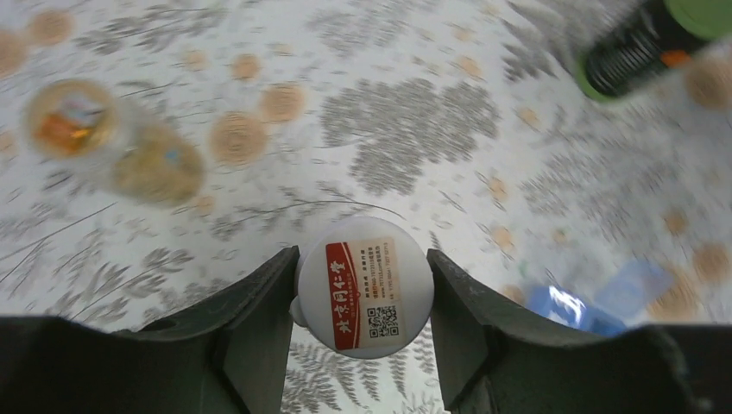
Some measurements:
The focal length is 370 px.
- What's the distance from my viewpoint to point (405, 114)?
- Approximately 27.2 cm
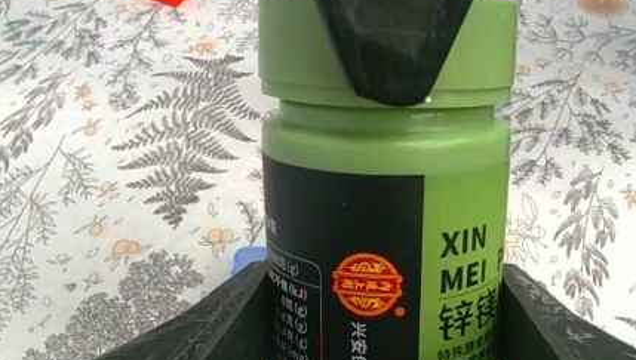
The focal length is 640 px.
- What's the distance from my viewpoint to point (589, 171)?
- Approximately 40.4 cm
